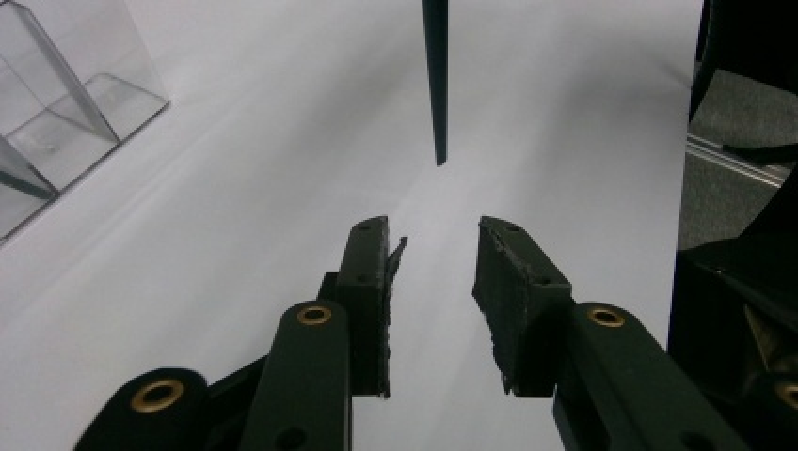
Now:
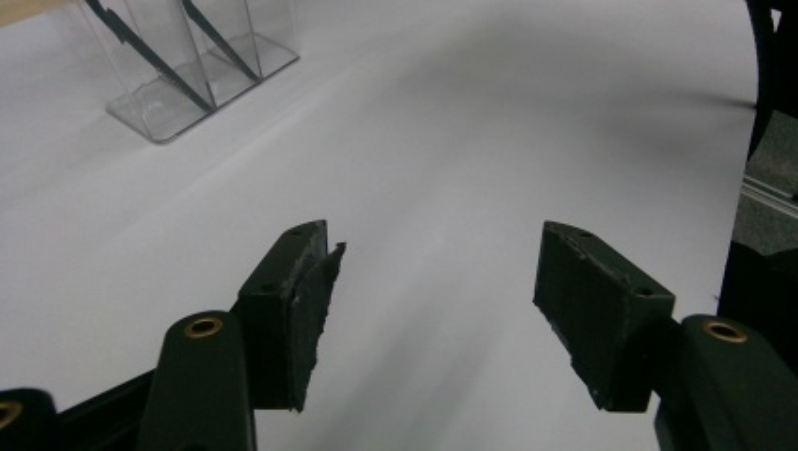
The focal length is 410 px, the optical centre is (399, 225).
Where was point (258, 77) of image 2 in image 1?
[118, 139]
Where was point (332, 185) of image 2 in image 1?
[217, 279]
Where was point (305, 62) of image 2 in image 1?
[179, 109]
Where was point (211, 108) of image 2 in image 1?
[51, 193]
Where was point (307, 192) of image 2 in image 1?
[186, 295]
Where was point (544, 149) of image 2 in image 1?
[471, 191]
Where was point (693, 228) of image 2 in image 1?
[639, 270]
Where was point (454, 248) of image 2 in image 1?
hidden
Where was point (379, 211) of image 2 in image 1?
[278, 308]
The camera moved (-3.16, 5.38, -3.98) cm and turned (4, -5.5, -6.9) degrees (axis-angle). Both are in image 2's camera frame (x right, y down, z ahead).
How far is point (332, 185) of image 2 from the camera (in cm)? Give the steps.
Same point in image 1: (217, 279)
Lens distortion: small
Corrected for the turn = (217, 279) rotated by (-4, 5.5, 6.9) degrees = (254, 286)
Disparity in y = 286 - 185 = 101 px
Pixels from centre = 286 - 225 = 61 px
Depth = (focal length · move down - pixels from centre · move ahead) / disparity = (410 · 5.38 - 61 · (-3.98)) / 101 = (2205.8 - (-242.78)) / 101 = 2448.58 / 101 = 24.2 cm
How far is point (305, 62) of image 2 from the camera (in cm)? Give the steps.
Same point in image 1: (179, 109)
Lens distortion: small
Corrected for the turn = (179, 109) rotated by (-4, 5.5, 6.9) degrees = (243, 122)
Disparity in x = 243 - 305 = -62 px
Pixels from centre = 243 - 399 = -156 px
Depth = (focal length · move right - pixels from centre · move ahead) / disparity = (410 · (-3.16) - (-156) · (-3.98)) / (-62) = (-1295.6 - 620.88) / (-62) = -1916.48 / (-62) = 30.9 cm
